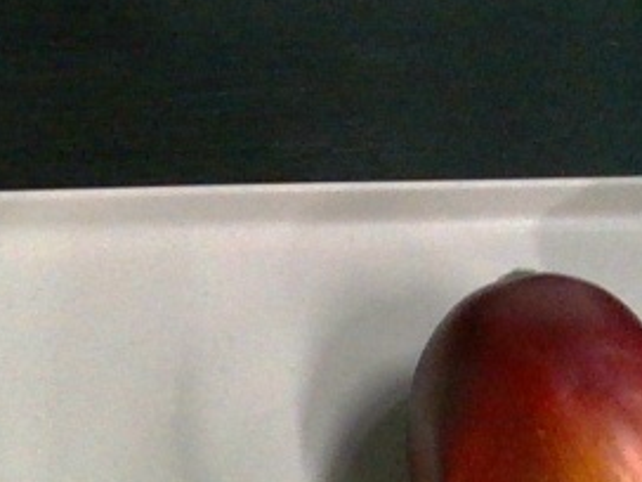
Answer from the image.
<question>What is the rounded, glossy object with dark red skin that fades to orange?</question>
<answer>It looks like a piece of fruit, possibly a mango or nectarine.</answer>
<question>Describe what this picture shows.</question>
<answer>A dark red and orange fruit, partly cut off at the lower right, rests on a whitish tray with a raised rim, against a very dark surface.</answer>
<question>Compute the depth of the spot at (277,128) in camera coordinates. Roughly is fine.</question>
<answer>11 in.</answer>
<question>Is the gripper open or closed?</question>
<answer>No gripper is visible in the photo, so it can't be told whether it is open or closed.</answer>
<question>Can you tell how far the tray located at (83,339) is from the camera? Roughly is fine.</question>
<answer>9 in.</answer>
<question>At what distance from the camera does the spot at (614,192) appear? Roughly is fine.</question>
<answer>11 in.</answer>
